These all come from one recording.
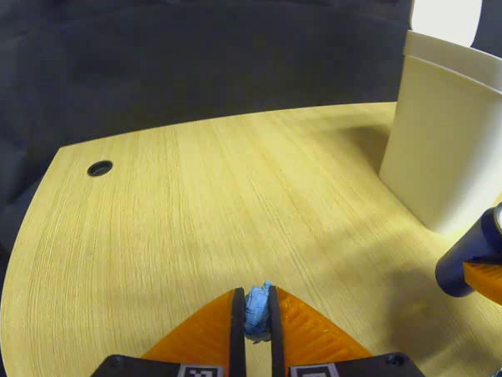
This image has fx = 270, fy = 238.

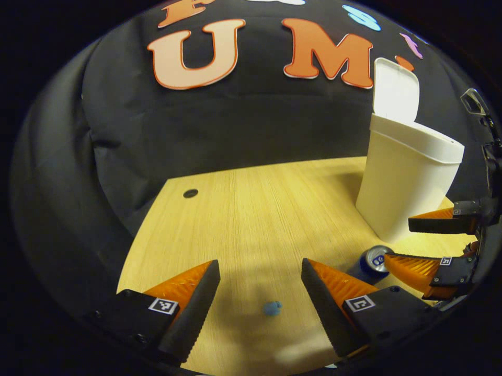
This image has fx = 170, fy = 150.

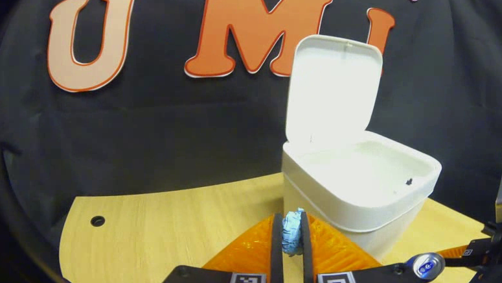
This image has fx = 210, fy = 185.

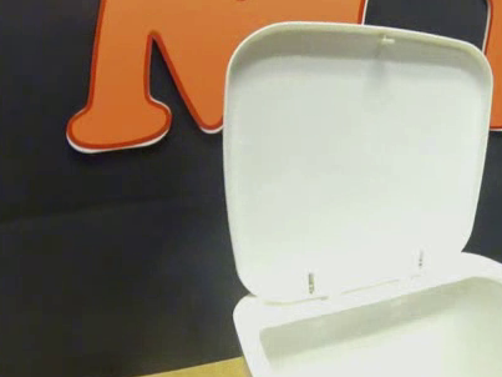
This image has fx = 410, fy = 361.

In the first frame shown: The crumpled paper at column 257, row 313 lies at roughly 11.4 cm from the camera.
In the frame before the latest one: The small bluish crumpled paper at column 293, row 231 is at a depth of 12.3 cm.
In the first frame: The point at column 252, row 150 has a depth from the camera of 48.8 cm.
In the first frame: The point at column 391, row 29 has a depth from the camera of 43.2 cm.
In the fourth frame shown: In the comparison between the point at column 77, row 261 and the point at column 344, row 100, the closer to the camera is the point at column 344, row 100.
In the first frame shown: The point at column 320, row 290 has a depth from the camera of 27.3 cm.
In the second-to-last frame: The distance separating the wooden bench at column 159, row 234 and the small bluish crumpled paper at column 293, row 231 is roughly 44.4 cm.
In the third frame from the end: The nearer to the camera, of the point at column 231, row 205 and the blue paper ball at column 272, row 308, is the blue paper ball at column 272, row 308.
